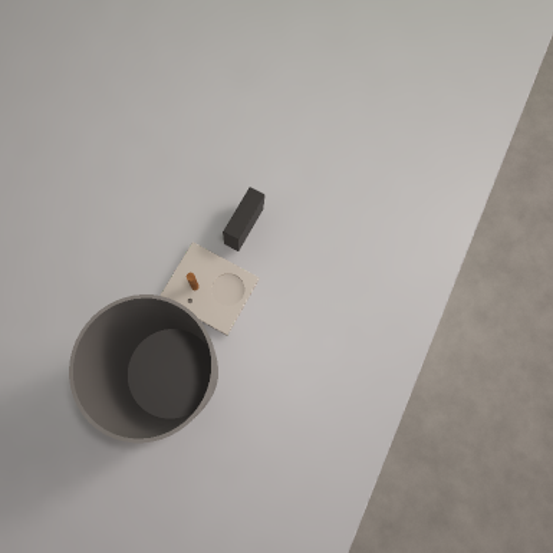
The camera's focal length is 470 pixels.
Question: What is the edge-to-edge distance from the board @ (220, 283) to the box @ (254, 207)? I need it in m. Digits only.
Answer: 0.016

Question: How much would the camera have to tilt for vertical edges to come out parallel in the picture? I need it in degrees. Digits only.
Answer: 76

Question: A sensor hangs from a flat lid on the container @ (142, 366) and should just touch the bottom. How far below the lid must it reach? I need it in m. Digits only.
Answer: 0.141

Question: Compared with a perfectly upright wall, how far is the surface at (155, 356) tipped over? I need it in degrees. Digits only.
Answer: 90

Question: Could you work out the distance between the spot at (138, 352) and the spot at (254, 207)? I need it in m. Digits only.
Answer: 0.185

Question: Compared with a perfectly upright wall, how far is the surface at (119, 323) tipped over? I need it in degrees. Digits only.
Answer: 2

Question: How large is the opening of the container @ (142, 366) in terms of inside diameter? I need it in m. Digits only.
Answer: 0.096

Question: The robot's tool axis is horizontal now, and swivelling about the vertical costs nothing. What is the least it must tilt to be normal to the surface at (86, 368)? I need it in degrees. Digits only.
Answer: 1

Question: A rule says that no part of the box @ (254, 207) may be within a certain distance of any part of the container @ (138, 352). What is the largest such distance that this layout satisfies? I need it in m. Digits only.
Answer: 0.094

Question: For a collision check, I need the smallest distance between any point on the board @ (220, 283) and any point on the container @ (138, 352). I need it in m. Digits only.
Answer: 0.012

